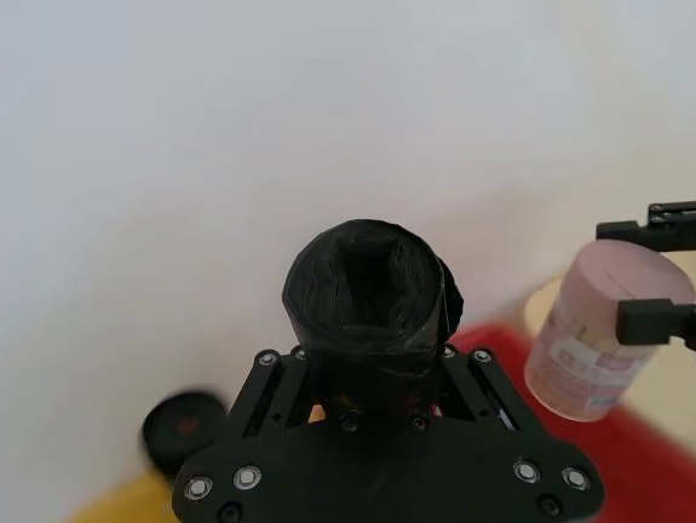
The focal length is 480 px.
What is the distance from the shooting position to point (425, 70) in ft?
1.036

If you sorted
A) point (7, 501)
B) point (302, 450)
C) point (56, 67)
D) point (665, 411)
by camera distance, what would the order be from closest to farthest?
point (302, 450) → point (56, 67) → point (7, 501) → point (665, 411)

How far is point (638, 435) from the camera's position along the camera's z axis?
0.310 metres

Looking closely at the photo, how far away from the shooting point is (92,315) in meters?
0.268

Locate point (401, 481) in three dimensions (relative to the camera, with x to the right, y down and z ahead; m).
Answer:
(0.012, 0.049, 0.104)

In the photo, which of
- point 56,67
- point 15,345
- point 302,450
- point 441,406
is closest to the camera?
point 302,450

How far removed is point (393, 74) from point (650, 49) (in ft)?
0.821

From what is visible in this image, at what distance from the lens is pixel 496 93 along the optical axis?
349 millimetres

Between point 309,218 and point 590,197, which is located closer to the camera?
point 309,218

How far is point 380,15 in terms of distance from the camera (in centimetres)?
28.9

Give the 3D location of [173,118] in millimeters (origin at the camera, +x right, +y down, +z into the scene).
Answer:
(-93, -77, 257)

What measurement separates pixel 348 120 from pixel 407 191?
0.070 m

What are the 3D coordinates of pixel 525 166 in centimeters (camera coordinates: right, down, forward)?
(14.6, -7.8, 39.0)

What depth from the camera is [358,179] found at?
32.1cm

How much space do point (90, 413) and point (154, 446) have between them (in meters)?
0.083

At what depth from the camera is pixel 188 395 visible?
0.265 m

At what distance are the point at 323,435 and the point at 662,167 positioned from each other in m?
0.503

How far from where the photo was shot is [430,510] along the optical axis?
0.098 meters

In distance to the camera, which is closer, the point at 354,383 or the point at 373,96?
the point at 354,383

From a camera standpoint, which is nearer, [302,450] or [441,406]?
[302,450]

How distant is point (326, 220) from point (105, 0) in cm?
16.7

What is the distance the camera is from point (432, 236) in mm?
372

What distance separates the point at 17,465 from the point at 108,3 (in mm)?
271
